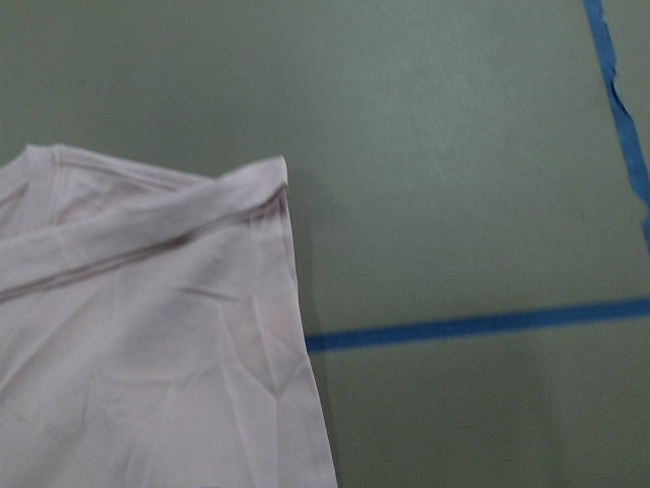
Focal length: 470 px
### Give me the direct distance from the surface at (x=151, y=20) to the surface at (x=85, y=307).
approx 0.190 m

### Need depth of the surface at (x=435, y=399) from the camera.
It's about 0.240 m away.

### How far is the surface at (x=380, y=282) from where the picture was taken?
0.256 m, roughly.

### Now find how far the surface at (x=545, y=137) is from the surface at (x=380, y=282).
The distance is about 0.123 m.

